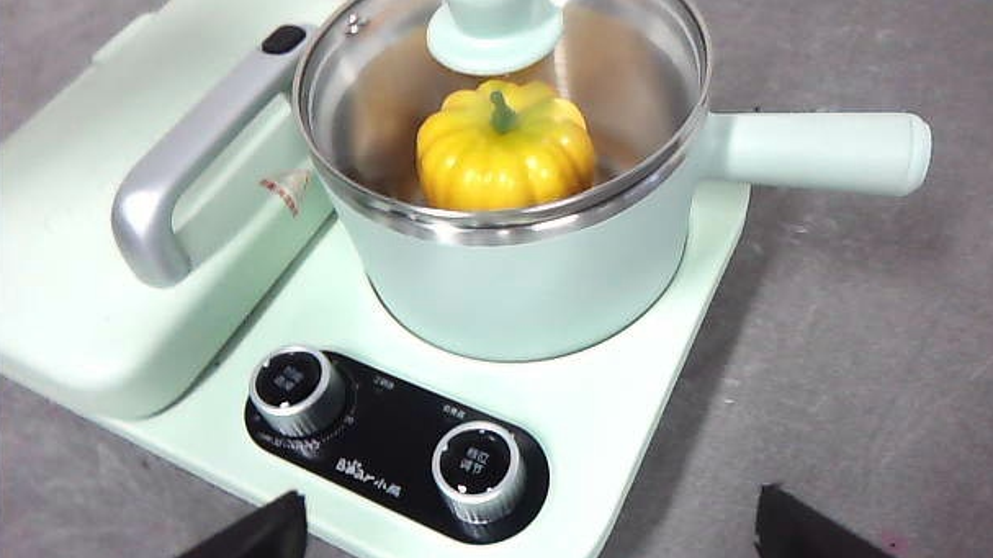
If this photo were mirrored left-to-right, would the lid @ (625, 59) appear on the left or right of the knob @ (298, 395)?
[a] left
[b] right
[a]
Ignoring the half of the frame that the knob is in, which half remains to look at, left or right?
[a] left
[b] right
[b]
